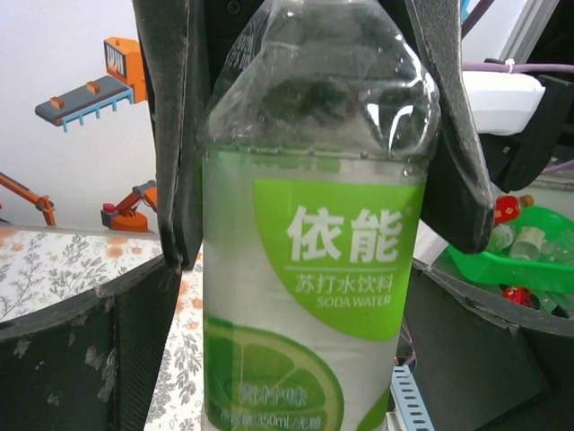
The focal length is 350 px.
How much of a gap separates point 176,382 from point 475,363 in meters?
0.476

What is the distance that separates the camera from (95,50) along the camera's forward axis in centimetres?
56.1

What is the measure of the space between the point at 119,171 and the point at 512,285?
2.824 feet

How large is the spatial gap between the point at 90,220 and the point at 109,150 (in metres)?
0.179

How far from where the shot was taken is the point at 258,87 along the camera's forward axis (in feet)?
0.239

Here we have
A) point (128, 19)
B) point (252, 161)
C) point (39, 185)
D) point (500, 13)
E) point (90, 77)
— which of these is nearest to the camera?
point (252, 161)

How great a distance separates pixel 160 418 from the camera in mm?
436

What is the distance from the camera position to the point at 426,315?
0.112 metres

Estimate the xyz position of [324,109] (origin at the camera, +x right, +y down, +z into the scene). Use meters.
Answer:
(0.008, -0.022, 0.072)

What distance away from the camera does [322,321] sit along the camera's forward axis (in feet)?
0.263

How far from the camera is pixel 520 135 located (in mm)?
355

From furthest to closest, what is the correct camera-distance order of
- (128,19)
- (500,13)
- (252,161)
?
(500,13), (128,19), (252,161)

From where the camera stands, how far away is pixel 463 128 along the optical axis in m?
0.082

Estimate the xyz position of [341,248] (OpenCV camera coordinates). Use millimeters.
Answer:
(13, 7, 76)

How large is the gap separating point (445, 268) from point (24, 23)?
895 millimetres

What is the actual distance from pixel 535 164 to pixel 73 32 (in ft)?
2.180

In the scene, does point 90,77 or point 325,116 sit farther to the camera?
point 90,77

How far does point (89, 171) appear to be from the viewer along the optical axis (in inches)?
26.74

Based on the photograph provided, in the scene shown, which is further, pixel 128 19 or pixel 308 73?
pixel 128 19

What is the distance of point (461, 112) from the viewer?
0.274ft

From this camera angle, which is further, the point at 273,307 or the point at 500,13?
the point at 500,13

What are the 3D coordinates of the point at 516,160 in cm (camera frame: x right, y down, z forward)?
(24.5, -5.9, 36.7)
